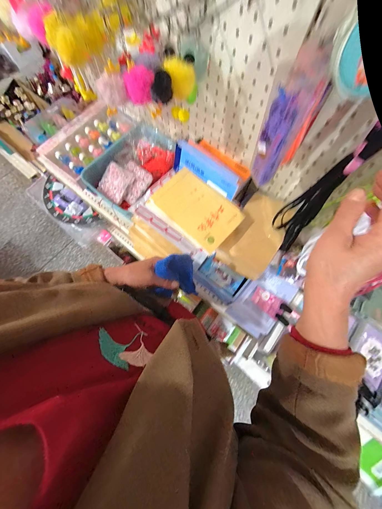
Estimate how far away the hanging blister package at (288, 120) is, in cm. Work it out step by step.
Edges: (318, 40), (257, 187)
Physical span ≈ 21.3 cm
Span in the image = √((318 − 257)² + (187 − 40)²) = 159 px
Focal length ≈ 200 px
Distance from the camera = focal length × physical span / span in the image = 200 × 21.3 / 159 = 26.8 cm
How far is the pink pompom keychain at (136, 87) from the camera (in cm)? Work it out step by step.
Edges: (138, 65), (138, 105)
Physical span ≈ 7.4 cm
Span in the image = 105 − 65 = 40 px
Distance from the camera = focal length × physical span / span in the image = 200 × 7.4 / 40 = 37.0 cm
